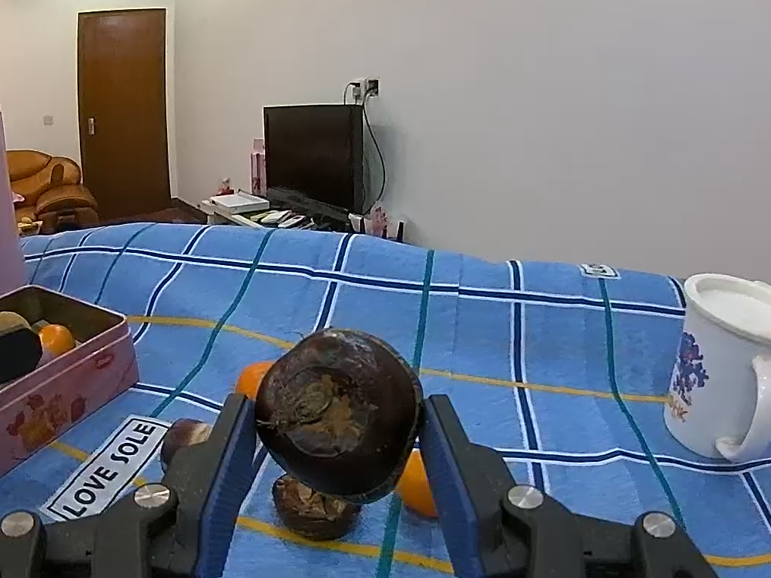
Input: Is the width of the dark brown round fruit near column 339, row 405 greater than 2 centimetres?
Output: yes
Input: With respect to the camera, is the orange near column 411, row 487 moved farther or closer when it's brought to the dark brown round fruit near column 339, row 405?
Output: closer
